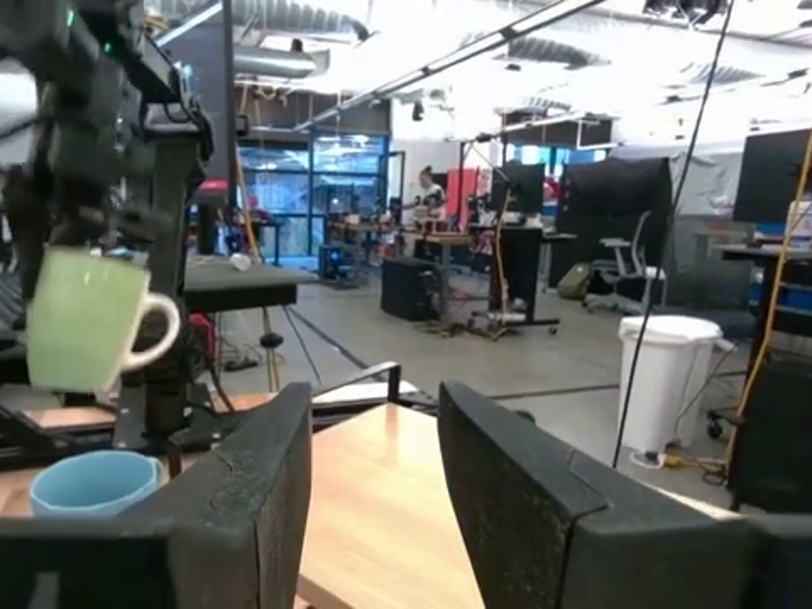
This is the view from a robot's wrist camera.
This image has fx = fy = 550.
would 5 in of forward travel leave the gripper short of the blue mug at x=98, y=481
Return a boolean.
True

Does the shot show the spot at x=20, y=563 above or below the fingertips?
Below

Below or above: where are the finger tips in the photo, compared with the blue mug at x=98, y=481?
Above

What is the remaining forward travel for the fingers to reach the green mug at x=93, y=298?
9.8 in

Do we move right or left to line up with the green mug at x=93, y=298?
Left

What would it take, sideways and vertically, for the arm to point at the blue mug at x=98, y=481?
7.9 in to the left, then 9.2 in down

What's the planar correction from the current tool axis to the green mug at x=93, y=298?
6.7 in to the left, then 2.6 in down

